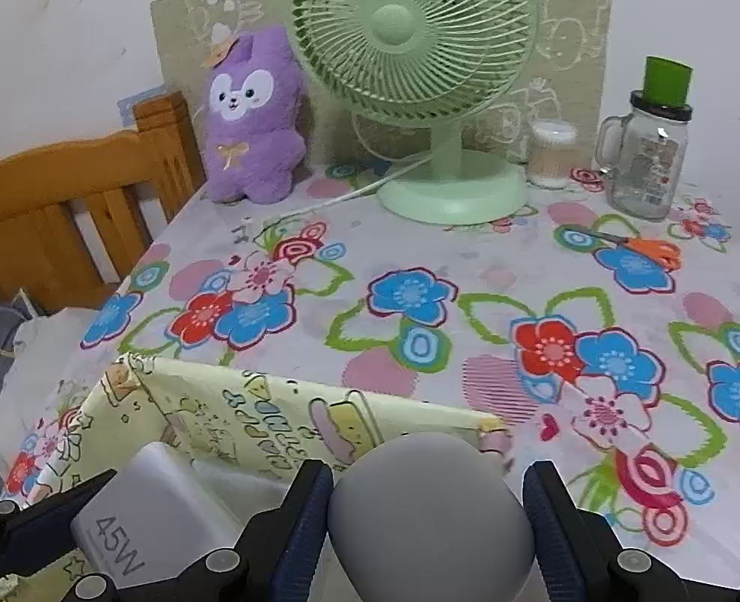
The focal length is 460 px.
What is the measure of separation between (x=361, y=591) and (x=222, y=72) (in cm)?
57.2

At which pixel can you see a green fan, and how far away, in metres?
(423, 67), 0.337 metres

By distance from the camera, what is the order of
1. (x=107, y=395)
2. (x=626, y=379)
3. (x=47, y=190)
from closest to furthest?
1. (x=107, y=395)
2. (x=626, y=379)
3. (x=47, y=190)

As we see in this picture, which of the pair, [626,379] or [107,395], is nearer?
[107,395]

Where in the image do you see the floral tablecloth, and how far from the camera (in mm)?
(432, 306), 370 mm

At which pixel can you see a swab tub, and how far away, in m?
(552,150), 0.494 m

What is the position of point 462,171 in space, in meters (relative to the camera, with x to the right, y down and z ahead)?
(0.103, -0.153, 0.515)

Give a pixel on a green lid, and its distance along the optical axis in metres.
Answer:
(667, 81), 0.362 metres

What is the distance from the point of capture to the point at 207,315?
0.396m

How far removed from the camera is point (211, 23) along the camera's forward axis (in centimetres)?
51.2

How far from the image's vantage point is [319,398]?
0.618 feet

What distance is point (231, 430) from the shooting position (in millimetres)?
220

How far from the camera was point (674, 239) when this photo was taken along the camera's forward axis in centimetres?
42.3

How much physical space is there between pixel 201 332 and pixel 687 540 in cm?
39.2

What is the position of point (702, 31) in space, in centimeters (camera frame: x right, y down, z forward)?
(40.8, -37.3, 40.7)

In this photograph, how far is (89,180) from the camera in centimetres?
63.3

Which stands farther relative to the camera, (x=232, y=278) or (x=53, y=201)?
(x=53, y=201)

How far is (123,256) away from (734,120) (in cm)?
99.4

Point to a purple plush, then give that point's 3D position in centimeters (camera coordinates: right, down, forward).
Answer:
(252,119), at (-14.0, -21.3, 49.9)

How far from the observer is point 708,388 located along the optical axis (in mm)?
269

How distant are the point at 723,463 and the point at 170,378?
0.336 m

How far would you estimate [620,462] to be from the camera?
9.40 inches
